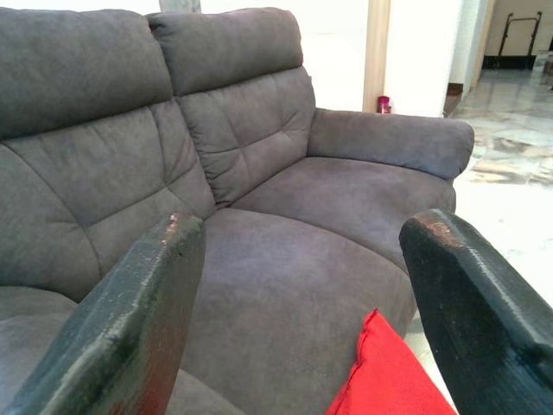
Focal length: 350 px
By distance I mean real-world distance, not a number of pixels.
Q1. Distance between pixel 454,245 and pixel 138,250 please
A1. 6.8cm

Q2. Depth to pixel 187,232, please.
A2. 8.7cm

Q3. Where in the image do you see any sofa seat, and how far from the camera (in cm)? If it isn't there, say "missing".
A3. 294,259, 72.3cm

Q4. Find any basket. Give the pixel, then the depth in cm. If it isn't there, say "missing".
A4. missing

